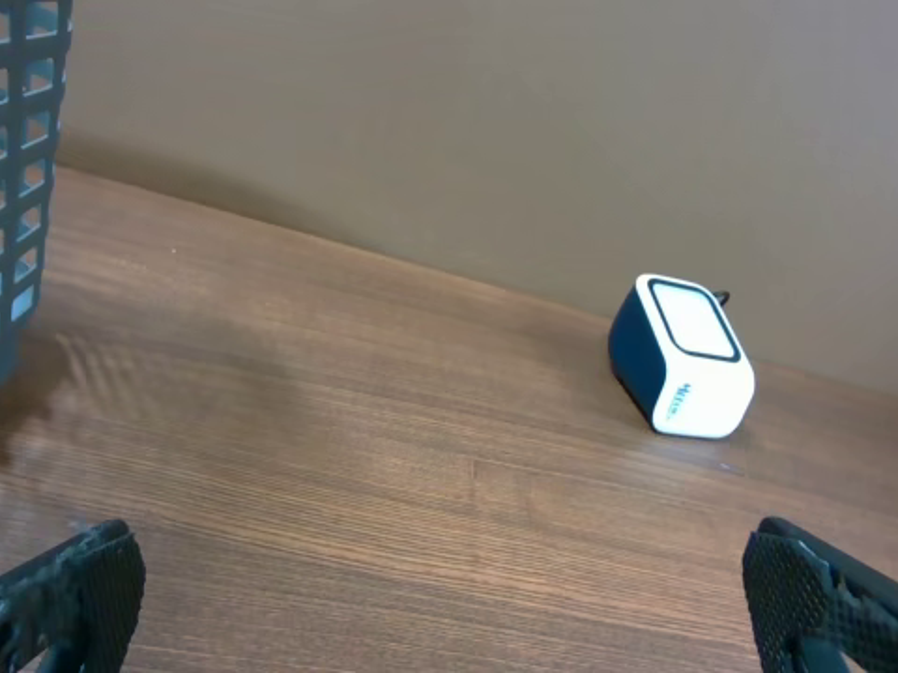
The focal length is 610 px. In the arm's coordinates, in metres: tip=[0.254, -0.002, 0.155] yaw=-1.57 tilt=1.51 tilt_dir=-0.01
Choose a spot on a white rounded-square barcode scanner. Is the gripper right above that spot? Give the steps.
White rounded-square barcode scanner: at (680, 363)
Going straight down, the gripper lands: below the image
Offset right in the image ≈ 0.221 m
Offset up in the image ≈ 0.332 m
Image right, in the arm's axes = (cos(yaw), sin(yaw)) = (cos(-1.57), sin(-1.57)) = (0.001, -1.000)
Image up, in the arm's axes = (-sin(yaw), cos(yaw)) = (1.000, 0.001)
Move = offset right × image right + offset up × image up = 0.221 × (0.001, -1.000) + 0.332 × (1.000, 0.001) = (0.332, -0.221) m
Goal = tip + move = (0.254, -0.002) + (0.332, -0.221) = (0.586, -0.223) m
Length of the move = √(0.332² + (-0.221)²) = 0.399 m
Lined up (within 0.02 m)? 0.399 ≥ 0.02, so no
